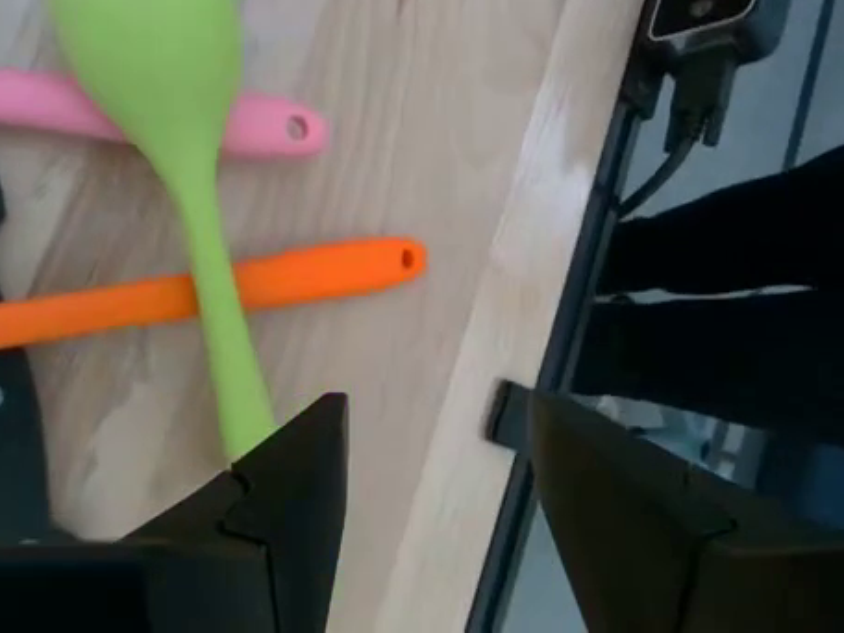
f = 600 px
Question: If the arm jogs its gripper a bit to the right in the camera image, does that move it toward or away from the light-green utensil located at column 148, row 28?
(A) away from (B) toward
Answer: (A) away from

Question: Say the light-green utensil located at column 148, row 28 is blown leftward. Does it drift toward the edge or the middle of the image?
(A) the edge (B) the middle
Answer: (A) the edge

